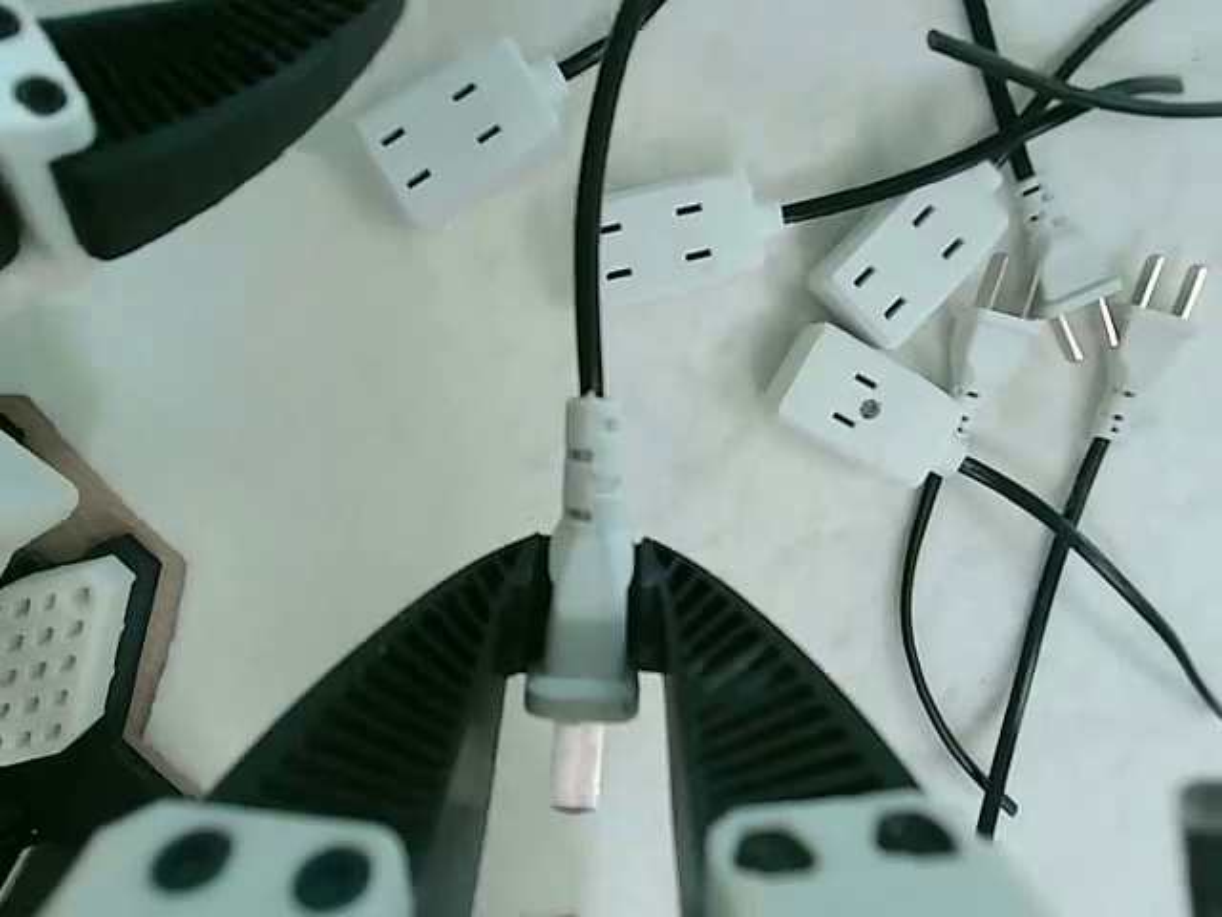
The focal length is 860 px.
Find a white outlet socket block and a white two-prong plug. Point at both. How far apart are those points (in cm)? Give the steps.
White outlet socket block: pixel (680, 237), depth ≈ 22.9 cm
White two-prong plug: pixel (1152, 335), depth ≈ 24.8 cm
Difference in the image plane ≈ 13.8 cm
Depth difference = 24.8 - 22.9 = 1.9 cm
Straight-line distance = sqrt(difference in the image plane^2 + depth difference^2) = sqrt(13.8^2 + 1.9^2) = 13.9 cm
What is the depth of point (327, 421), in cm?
25.4
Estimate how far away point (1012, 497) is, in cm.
24.7
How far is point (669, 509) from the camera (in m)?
0.26
